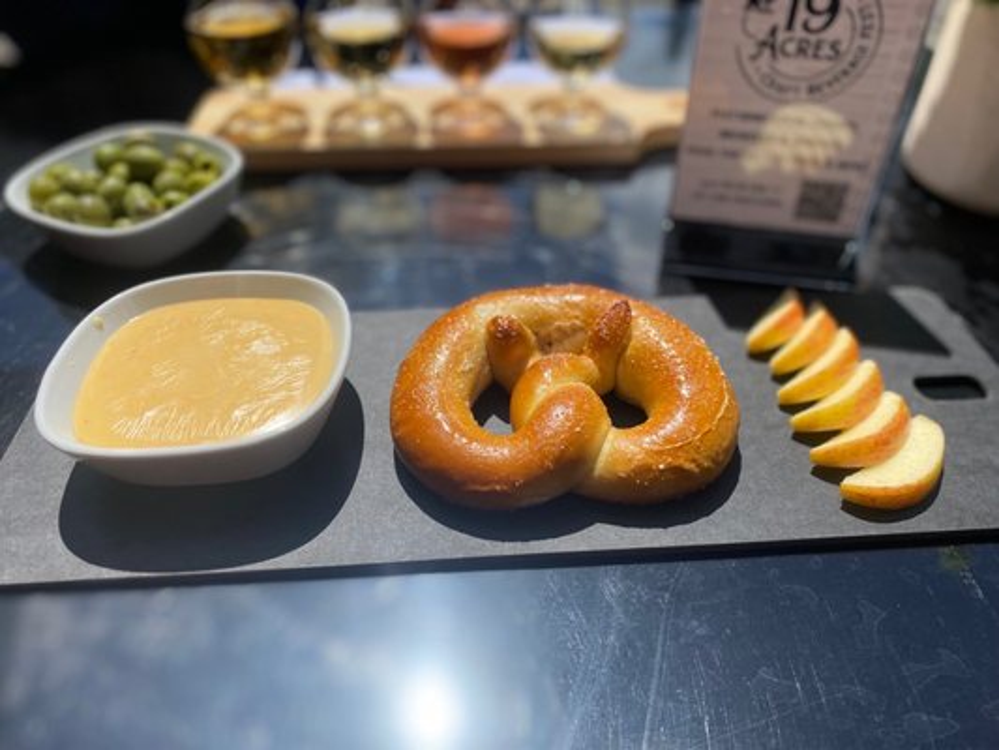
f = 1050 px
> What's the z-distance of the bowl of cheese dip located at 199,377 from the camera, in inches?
16.1 in.
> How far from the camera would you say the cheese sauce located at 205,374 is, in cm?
41.1 cm.
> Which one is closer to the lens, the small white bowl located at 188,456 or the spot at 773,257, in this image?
The small white bowl located at 188,456.
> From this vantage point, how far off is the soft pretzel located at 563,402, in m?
0.400 m.
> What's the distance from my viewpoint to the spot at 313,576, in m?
0.381 m.
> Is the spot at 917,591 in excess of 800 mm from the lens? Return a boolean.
False
